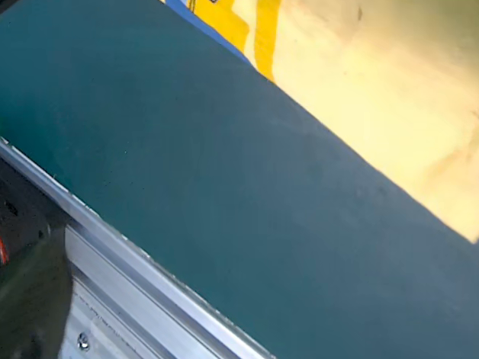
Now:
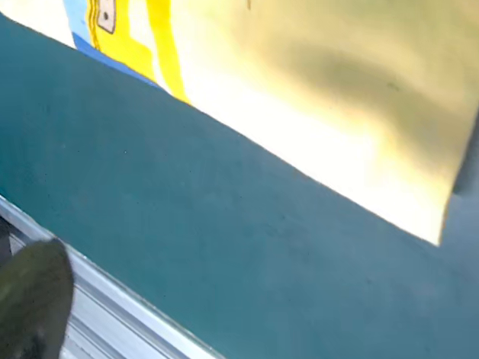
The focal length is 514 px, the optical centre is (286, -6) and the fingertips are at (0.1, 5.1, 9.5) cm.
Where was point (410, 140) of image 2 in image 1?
[478, 159]
